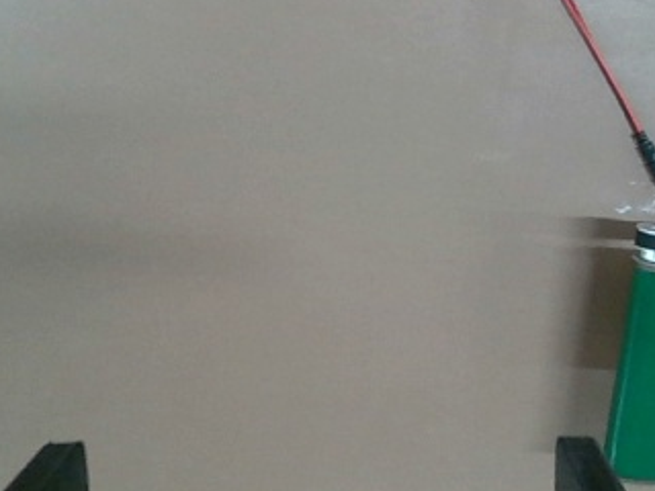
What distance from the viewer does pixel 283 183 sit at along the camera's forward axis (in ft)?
1.871

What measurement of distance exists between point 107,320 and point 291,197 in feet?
0.535

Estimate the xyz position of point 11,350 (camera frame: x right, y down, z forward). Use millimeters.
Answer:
(-231, 75, 605)

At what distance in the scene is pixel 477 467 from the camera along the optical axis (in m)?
0.631

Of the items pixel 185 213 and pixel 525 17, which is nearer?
pixel 525 17

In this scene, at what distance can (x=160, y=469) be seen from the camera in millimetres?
631

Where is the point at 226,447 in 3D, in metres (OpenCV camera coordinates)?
(-0.076, 0.151, 0.626)

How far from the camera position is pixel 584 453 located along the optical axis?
14.3 centimetres

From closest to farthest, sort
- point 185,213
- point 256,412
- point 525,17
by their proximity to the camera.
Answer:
point 525,17, point 185,213, point 256,412

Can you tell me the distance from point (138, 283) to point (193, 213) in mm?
66

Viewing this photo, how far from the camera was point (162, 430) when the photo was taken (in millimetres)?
622

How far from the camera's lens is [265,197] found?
22.57 inches

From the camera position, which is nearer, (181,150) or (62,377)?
(181,150)

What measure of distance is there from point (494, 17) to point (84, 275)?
34.6 centimetres

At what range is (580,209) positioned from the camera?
1.886 ft

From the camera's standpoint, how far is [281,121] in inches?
21.98

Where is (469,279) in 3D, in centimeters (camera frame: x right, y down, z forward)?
(10.6, 2.4, 58.9)

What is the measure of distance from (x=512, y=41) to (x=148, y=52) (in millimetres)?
255

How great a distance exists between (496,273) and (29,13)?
37.8 cm

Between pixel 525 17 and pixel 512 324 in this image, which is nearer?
pixel 525 17

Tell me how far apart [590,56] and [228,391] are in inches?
14.28

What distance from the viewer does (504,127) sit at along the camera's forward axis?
559 mm

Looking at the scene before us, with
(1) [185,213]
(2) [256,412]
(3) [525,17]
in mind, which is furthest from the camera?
(2) [256,412]
